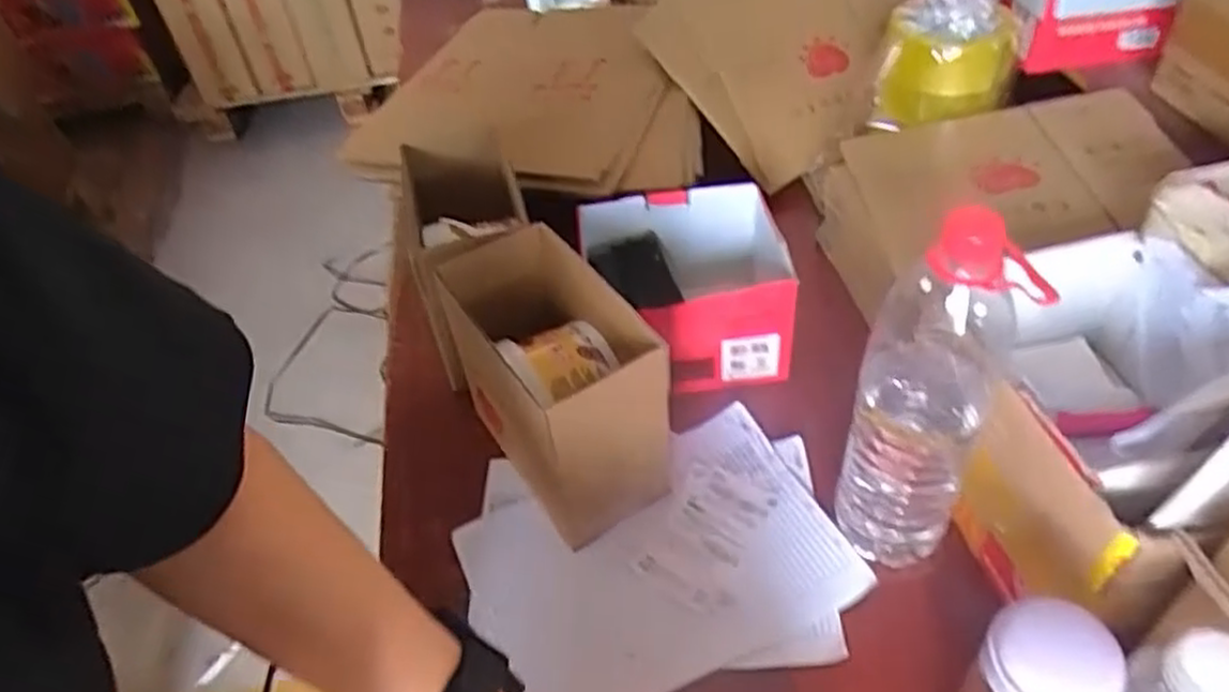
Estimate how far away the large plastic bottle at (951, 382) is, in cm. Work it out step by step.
Edges: (1006, 226), (850, 545)
Actual size: about 24.7 cm
Apparent size = sqrt((1006 - 850)^2 + (545 - 226)^2) = 355 px
Focal length: about 780 px
Depth = focal length * actual size / apparent size = 780 * 24.7 / 355 = 54.3 cm
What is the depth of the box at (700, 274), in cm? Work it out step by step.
Edges: (583, 257), (791, 258)
Actual size: about 20.7 cm
Apparent size = sqrt((791 - 583)^2 + (258 - 257)^2) = 208 px
Depth = focal length * actual size / apparent size = 780 * 20.7 / 208 = 77.6 cm
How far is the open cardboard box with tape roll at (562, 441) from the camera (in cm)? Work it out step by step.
Edges: (472, 247), (650, 504)
Actual size: about 26.9 cm
Apparent size = sqrt((650 - 472)^2 + (504 - 247)^2) = 313 px
Depth = focal length * actual size / apparent size = 780 * 26.9 / 313 = 67.0 cm
